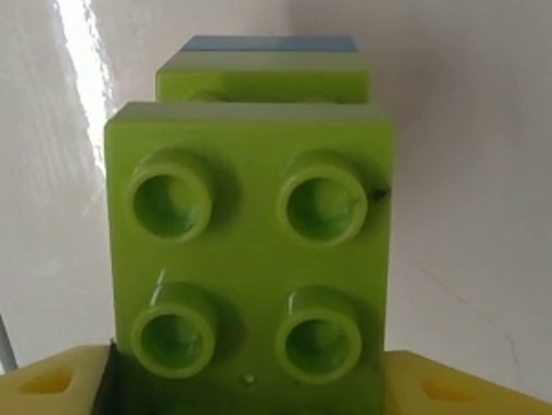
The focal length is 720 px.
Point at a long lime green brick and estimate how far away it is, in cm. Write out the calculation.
Pixel: (251, 209)
Opposite edges: (117, 333), (382, 333)
Size in pixels = 382 - 117 = 265 px
True size ≈ 3.1 cm
Distance from the camera = focal length · true size / size in pixels = 720 · 3.1 / 265 = 8.4 cm
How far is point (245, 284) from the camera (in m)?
0.08
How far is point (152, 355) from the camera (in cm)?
8.2
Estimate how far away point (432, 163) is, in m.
0.18
